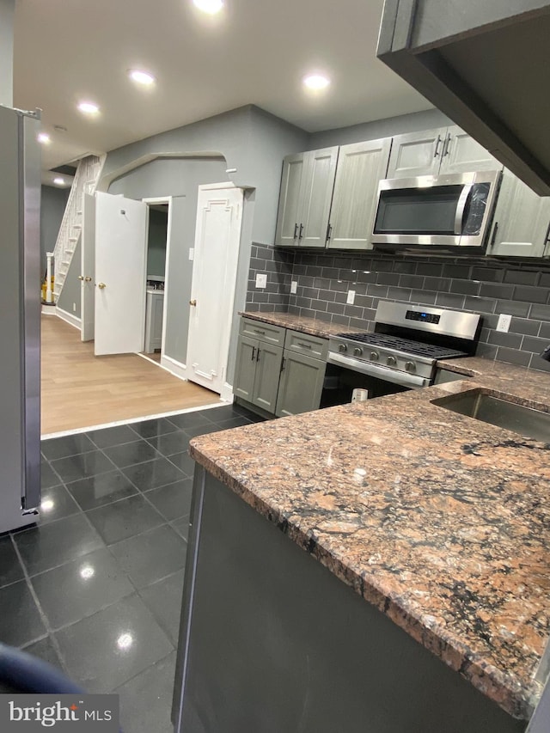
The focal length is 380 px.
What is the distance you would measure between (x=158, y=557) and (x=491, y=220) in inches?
98.9

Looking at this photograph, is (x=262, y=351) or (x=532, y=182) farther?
(x=262, y=351)

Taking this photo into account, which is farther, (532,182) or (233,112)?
(233,112)

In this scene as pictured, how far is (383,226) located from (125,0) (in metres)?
1.98

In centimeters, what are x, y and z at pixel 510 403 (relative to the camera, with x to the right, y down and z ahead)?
(105, 17, 171)

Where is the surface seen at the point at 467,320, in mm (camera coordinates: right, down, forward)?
(1292, -312, 2557)

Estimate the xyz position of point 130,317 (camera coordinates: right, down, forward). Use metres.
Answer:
(-1.93, -0.65, 5.07)

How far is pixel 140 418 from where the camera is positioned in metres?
3.13

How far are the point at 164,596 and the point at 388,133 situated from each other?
3496 mm

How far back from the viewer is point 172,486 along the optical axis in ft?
7.41

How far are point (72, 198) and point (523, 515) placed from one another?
26.7ft

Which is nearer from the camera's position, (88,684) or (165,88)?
(88,684)

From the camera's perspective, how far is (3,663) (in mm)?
449

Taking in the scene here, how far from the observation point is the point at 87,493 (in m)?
2.09

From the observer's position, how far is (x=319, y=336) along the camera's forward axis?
286cm

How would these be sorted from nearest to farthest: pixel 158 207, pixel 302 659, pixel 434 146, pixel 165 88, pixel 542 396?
pixel 302 659 → pixel 542 396 → pixel 434 146 → pixel 165 88 → pixel 158 207

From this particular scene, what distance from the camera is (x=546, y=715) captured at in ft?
1.06

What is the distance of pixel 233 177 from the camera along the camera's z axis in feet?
11.0

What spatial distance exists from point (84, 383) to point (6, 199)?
8.52 feet

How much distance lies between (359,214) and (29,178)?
217cm

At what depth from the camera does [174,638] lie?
1.35m

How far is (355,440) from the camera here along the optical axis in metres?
0.95

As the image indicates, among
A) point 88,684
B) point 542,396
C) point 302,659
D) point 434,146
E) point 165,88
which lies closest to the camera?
point 302,659
